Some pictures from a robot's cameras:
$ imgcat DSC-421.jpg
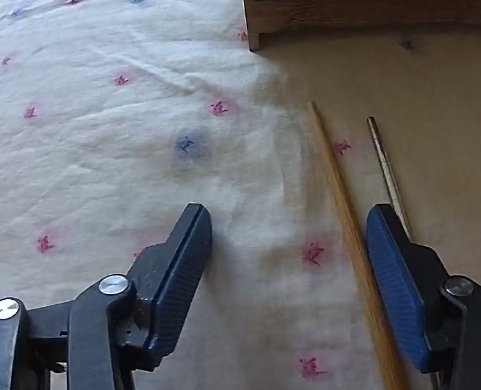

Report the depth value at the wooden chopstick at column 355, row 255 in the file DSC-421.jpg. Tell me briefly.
It's 12.1 cm away.

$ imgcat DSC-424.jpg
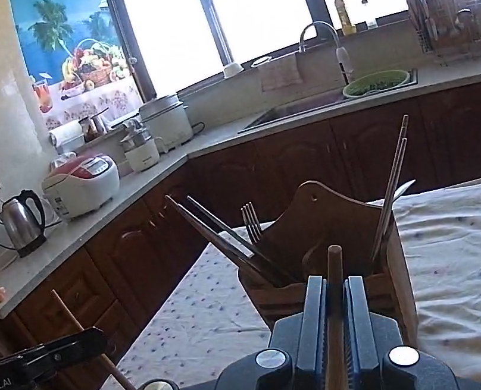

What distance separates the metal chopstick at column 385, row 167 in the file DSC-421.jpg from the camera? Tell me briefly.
13.3 cm from the camera.

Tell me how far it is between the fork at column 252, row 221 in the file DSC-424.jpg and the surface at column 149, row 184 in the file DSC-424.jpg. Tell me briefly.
Roughly 119.0 cm in a straight line.

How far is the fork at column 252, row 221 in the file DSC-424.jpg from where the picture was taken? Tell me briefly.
38.4 cm from the camera.

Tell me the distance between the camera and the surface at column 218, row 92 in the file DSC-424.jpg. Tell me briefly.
Estimated at 215.6 cm.

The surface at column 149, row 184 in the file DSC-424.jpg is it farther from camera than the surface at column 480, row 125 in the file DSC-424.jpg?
yes

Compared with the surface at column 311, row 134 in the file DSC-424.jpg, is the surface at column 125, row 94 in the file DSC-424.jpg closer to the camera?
no

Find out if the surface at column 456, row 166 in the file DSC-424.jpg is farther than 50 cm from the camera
yes

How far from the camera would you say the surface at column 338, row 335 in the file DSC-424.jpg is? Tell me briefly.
Somewhere near 11.5 cm.

